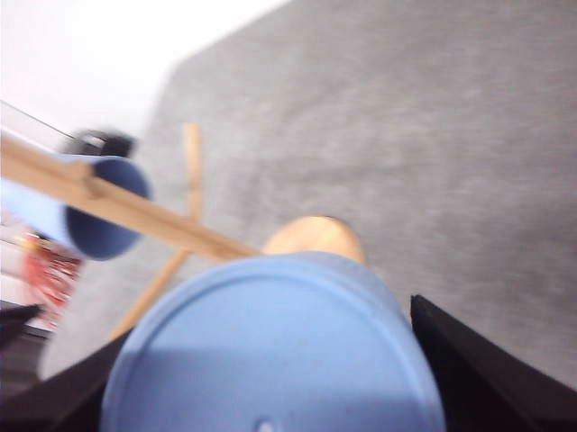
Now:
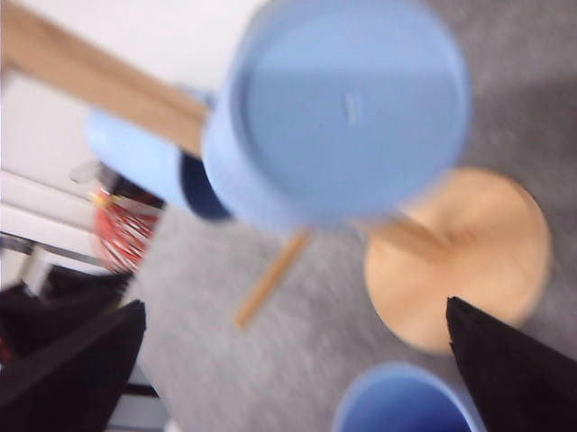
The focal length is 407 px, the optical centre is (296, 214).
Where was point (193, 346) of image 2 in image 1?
hidden
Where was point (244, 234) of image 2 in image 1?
[160, 273]
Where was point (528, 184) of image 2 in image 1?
[356, 228]
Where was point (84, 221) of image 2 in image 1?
[10, 267]
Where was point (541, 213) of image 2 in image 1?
[361, 249]
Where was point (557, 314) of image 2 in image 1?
hidden
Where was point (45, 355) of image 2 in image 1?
on the gripper
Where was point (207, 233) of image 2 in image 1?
[128, 274]
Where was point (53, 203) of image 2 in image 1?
out of view
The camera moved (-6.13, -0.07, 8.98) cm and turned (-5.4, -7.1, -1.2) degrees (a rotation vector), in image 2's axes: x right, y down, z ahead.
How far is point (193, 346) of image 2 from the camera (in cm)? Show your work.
Same point in image 1: hidden, so can't triangulate
Depth by eye ≈ 58.6 cm
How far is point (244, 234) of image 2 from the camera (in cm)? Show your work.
Same point in image 1: (160, 273)
Lens distortion: small
With the camera's turn undone = (160, 273) rotated by (5.4, 7.1, 1.2) degrees = (214, 231)
Disparity in x = 214 - 244 = -30 px
Pixels from centre = 214 - 296 = -82 px
Depth = (focal length × move right - pixels from centre × move ahead) / disparity = (407 × (-6.13) - (-82) × 8.98) / (-30) = (-2494.91 - (-736.36)) / (-30) = -1758.55 / (-30) = 58.6 cm
